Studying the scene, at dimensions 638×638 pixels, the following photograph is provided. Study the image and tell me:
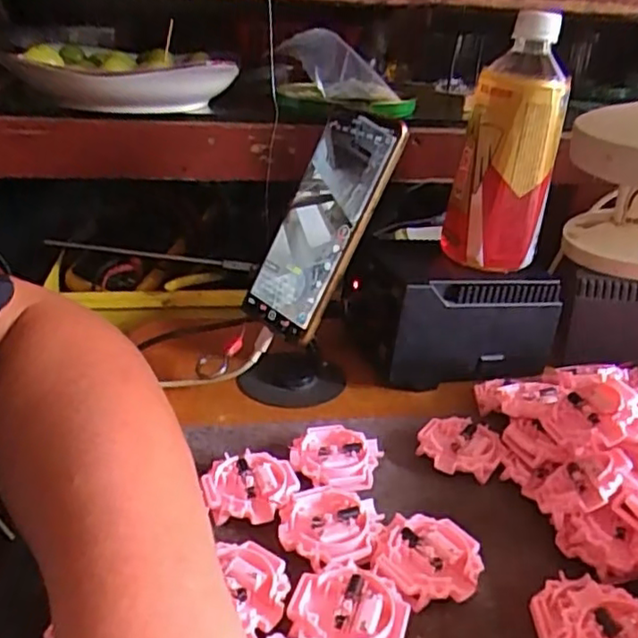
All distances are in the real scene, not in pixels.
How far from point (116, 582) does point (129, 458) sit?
51 millimetres

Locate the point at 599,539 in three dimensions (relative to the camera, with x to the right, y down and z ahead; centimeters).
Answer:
(14.3, 11.3, 32.9)

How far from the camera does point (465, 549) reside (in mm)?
330

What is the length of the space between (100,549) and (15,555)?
1.897 ft

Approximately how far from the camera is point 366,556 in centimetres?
32.8

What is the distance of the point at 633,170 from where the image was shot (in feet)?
0.557

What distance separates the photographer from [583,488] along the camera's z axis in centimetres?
34.3

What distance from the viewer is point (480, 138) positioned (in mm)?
483

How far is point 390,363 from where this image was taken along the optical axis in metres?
0.492

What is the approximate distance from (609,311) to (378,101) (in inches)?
11.04

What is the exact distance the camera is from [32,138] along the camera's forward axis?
0.518 m

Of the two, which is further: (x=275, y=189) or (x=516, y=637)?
(x=275, y=189)

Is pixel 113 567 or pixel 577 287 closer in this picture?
pixel 113 567

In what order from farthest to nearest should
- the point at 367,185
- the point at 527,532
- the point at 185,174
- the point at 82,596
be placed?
the point at 185,174, the point at 367,185, the point at 527,532, the point at 82,596

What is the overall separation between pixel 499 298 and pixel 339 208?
5.63 inches

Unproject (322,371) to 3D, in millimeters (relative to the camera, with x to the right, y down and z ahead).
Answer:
(2, 41, 503)

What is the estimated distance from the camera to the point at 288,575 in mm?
312

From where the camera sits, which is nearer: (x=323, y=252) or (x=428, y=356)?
(x=323, y=252)

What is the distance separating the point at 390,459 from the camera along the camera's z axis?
0.411 m

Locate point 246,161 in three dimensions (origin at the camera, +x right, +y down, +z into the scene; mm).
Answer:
(-61, -132, 539)

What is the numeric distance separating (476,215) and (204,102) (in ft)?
0.793

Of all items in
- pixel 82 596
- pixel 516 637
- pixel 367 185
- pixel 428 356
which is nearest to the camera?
pixel 82 596
